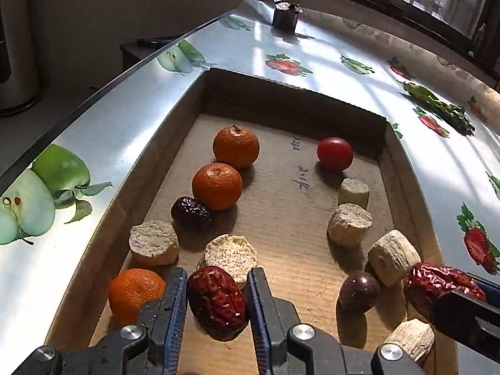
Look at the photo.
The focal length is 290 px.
With x counting up from the image's left edge, would assigning the red date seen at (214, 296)'s x to the beige chunk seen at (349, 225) by mistake give an x that is too large or too small?
too small
Quick one: tapping the red tomato seen at (336, 152) to move it nearer the red date. left or right side, as seen in the image?
right
If you rotated this photo by 180 degrees, would the beige chunk be the higher of the two, compared with the red date?
no
To focus on the red date instead of the beige chunk, should a photographer set the lens nearer or farther?
nearer
